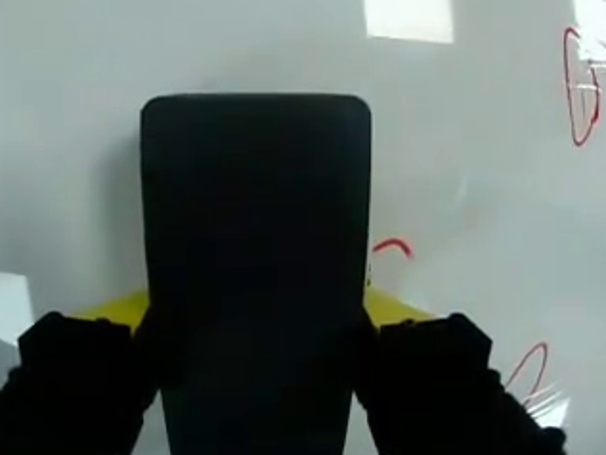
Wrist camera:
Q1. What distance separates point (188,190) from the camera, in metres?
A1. Depth: 0.078 metres.

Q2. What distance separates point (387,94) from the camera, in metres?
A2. Depth: 0.117 metres.

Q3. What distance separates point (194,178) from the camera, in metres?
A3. Depth: 0.077 metres.

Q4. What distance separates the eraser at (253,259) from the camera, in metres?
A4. Depth: 0.083 metres.

